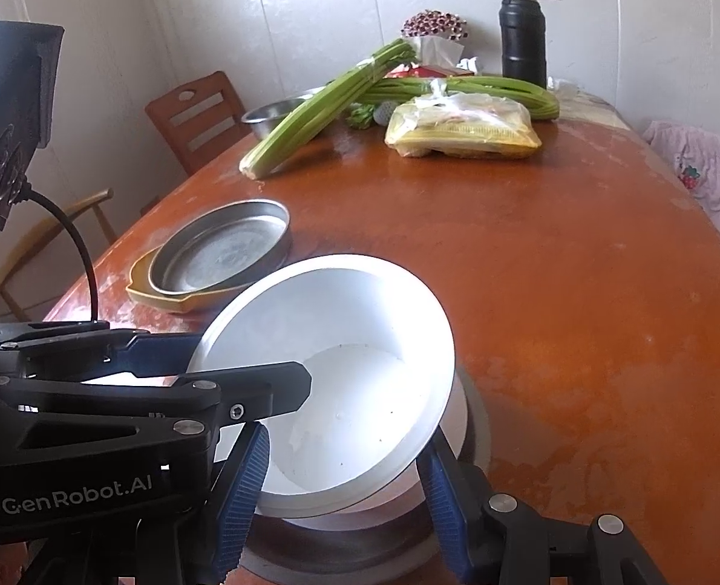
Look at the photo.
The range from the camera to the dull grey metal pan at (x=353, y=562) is 11.7 centimetres.
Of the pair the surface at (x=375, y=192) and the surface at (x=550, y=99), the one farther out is the surface at (x=550, y=99).
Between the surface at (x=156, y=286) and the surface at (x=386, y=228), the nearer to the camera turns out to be the surface at (x=156, y=286).
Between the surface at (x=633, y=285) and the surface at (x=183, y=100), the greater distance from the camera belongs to the surface at (x=183, y=100).
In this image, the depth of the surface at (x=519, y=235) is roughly 33.7 centimetres.
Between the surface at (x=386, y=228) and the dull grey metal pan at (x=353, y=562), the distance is 30.3 centimetres.
